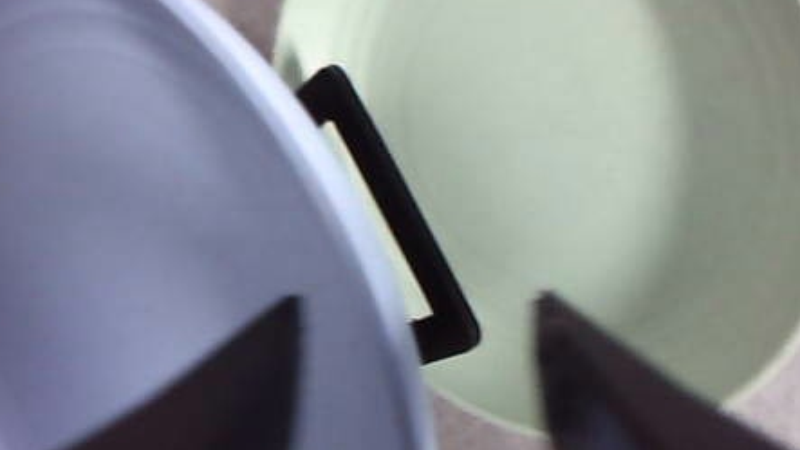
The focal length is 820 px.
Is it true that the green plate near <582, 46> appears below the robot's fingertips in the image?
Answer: no
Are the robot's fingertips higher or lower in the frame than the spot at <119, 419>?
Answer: higher
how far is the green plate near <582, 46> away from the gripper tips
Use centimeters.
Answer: 16.9 cm
